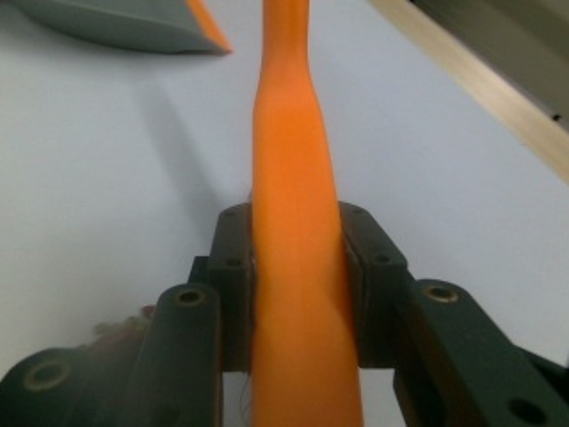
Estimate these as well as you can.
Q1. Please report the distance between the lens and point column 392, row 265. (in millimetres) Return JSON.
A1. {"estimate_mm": 76}

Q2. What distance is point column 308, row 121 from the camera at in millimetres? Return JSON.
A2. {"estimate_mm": 91}

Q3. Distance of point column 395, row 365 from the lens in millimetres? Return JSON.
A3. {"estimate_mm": 76}

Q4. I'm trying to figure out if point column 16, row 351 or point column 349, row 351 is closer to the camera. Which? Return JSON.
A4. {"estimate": "point column 349, row 351"}

